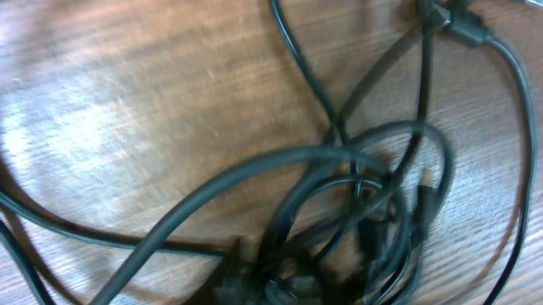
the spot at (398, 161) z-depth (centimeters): 12.1
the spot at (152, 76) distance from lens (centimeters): 9.2
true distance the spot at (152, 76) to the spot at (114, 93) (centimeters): 1.3
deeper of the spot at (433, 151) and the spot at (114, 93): spot at (433, 151)
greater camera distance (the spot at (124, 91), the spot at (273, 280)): spot at (273, 280)
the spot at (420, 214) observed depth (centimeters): 12.9
